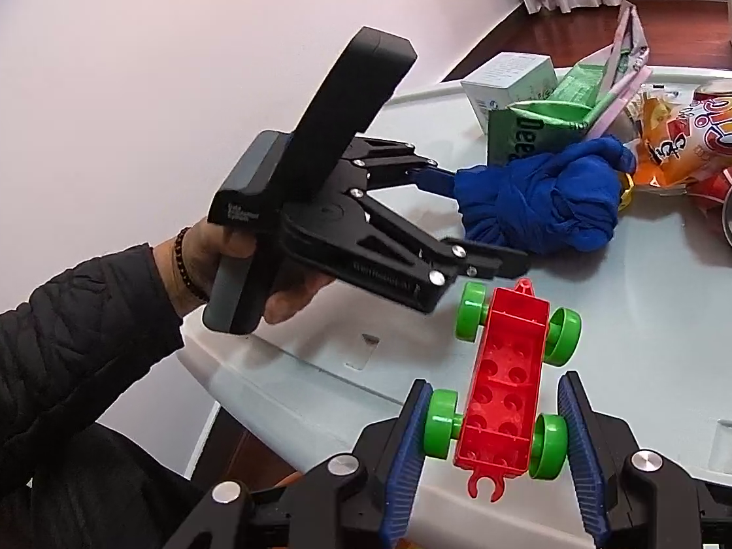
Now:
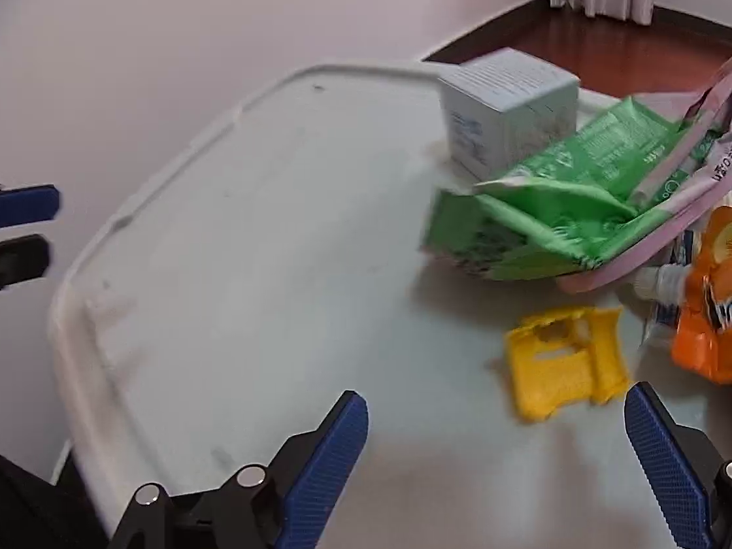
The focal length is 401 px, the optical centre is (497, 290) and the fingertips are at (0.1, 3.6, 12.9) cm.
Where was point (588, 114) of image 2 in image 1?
[560, 79]
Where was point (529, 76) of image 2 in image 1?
[518, 64]
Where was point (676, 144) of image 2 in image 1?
[607, 69]
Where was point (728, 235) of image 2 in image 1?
[656, 114]
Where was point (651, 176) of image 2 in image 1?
[600, 91]
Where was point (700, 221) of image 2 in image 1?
[640, 113]
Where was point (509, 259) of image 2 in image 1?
[536, 143]
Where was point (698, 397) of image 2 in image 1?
[674, 213]
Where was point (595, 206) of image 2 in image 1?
[571, 108]
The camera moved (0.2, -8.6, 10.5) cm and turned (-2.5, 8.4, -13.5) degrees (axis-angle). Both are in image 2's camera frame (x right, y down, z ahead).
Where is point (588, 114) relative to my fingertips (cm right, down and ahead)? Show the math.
In image 1: (560, 79)
Lens distortion: too large to triangulate
Depth ~ 28.5 cm
Right of the camera ~ 7.1 cm
Down from the camera ~ -13.8 cm
Offset = (right, down, depth) - fingertips = (7.1, -13.8, 28.5) - (0.1, 3.6, 12.9) = (7.0, -17.4, 15.6) cm
If I closed now, would that point be between the fingertips? no
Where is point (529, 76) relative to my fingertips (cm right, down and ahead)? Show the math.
In image 1: (518, 64)
Lens distortion: too large to triangulate
Depth ~ 20.2 cm
Right of the camera ~ 1.8 cm
Down from the camera ~ -12.0 cm
Offset = (right, down, depth) - fingertips = (1.8, -12.0, 20.2) - (0.1, 3.6, 12.9) = (1.7, -15.6, 7.3) cm
If I closed now, would that point be between the fingertips? no
